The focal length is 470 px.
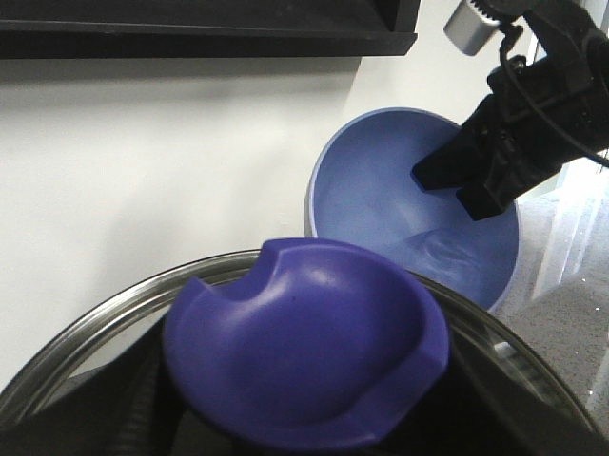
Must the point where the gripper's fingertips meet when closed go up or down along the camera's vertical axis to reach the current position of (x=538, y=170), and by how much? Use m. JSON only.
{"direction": "up", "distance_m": 0.055}

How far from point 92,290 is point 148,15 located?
25.9 centimetres

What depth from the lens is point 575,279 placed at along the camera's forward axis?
2.251ft

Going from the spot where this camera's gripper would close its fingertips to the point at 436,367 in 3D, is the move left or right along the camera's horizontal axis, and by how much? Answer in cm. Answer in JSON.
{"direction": "right", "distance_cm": 2.6}

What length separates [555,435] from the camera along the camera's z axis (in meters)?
0.069

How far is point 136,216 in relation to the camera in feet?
1.485

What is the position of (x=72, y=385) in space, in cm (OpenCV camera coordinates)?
(-3.7, 2.8, 7.5)

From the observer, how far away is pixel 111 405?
0.084 meters

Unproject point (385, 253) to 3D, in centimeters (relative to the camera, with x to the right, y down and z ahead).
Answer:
(6.1, 3.4, 35.6)

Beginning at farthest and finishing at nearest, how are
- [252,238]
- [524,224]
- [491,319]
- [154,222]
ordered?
[524,224] → [252,238] → [154,222] → [491,319]

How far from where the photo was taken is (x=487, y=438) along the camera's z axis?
0.089 m

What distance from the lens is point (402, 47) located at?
20.05 inches

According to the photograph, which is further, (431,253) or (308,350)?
(431,253)

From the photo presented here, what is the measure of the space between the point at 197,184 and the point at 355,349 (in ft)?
1.324

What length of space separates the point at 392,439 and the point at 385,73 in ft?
1.797

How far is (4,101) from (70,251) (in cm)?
13.9

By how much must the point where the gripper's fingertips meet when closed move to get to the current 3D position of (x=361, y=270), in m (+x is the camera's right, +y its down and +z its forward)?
(0.014, -0.018, 0.001)

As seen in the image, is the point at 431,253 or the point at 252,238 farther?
the point at 252,238

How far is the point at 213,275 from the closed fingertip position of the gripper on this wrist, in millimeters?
75

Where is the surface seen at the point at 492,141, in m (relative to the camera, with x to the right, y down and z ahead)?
(0.117, -0.042, 0.293)

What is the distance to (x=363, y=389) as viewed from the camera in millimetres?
96

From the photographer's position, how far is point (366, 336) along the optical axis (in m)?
0.104

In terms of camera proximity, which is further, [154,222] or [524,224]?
[524,224]

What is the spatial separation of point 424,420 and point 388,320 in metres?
0.026

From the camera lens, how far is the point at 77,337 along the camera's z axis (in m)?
0.157

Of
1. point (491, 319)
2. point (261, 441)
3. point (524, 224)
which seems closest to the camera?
point (261, 441)

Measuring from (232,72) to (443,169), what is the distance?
237 mm
